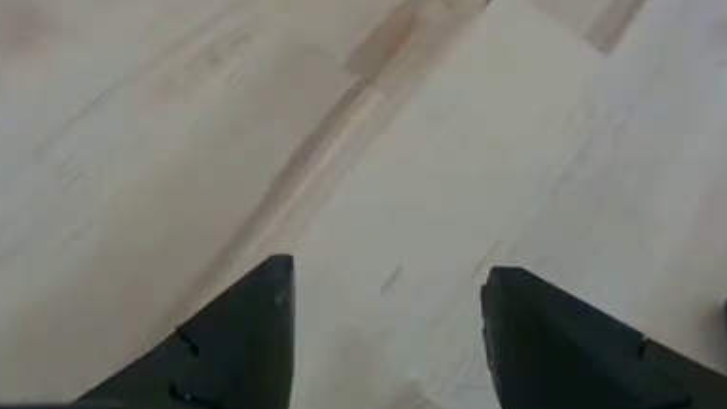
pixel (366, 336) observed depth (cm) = 17
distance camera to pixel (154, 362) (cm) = 7
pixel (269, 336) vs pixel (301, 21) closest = pixel (269, 336)
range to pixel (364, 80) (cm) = 19
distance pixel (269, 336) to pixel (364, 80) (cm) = 13
